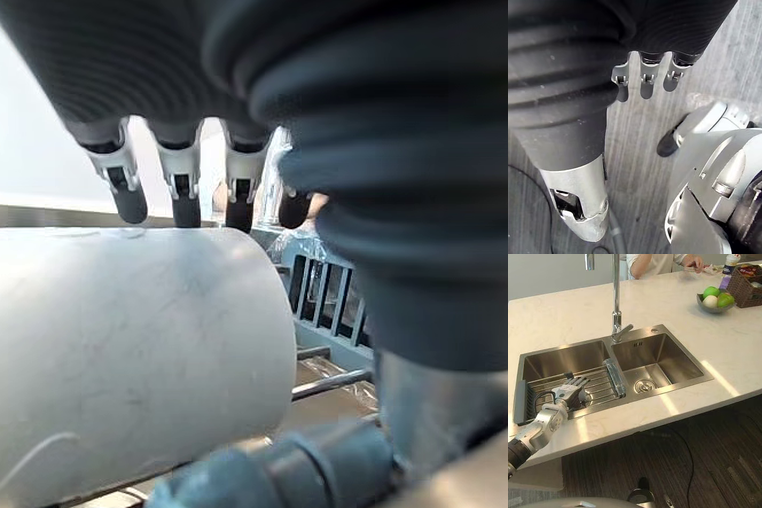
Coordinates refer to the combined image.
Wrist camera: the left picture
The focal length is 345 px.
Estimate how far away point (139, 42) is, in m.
0.062
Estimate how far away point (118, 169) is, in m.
0.132
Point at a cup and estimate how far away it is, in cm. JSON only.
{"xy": [57, 364], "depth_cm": 7.6}
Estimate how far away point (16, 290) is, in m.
0.078
